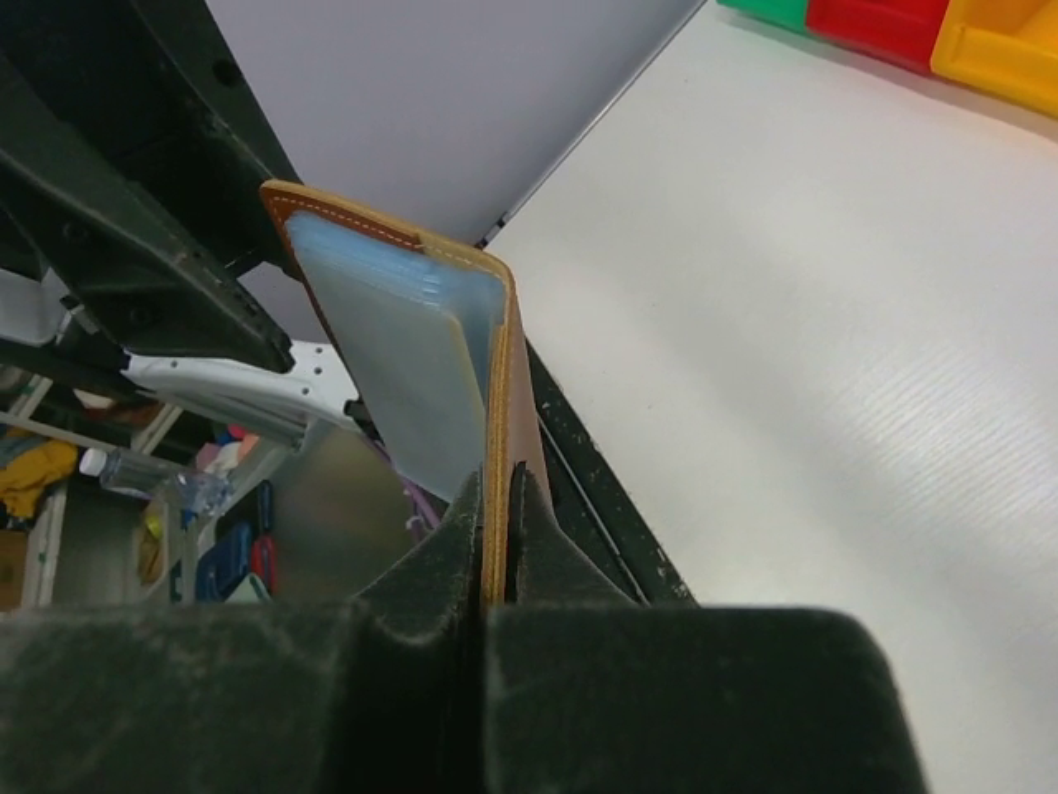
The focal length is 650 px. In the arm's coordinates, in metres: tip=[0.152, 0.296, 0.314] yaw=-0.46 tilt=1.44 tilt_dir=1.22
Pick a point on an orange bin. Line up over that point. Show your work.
Orange bin: pixel (997, 45)
Where the gripper would land: (869, 651)
Error right in the image ≈ 0.168 m
Error up in the image ≈ 0.315 m
Image right, in the arm's axes = (cos(yaw), sin(yaw)) = (cos(-0.46), sin(-0.46)) = (0.896, -0.444)
Image up, in the arm's axes = (-sin(yaw), cos(yaw)) = (0.444, 0.896)
Move = error right × image right + error up × image up = 0.168 × (0.896, -0.444) + 0.315 × (0.444, 0.896) = (0.290, 0.208) m
New position = tip + move = (0.152, 0.296) + (0.290, 0.208) = (0.442, 0.504) m
Length of the move = √(0.290² + 0.208²) = 0.357 m
Lined up to begin with (within 0.02 m)? 0.357 ≥ 0.02, so no
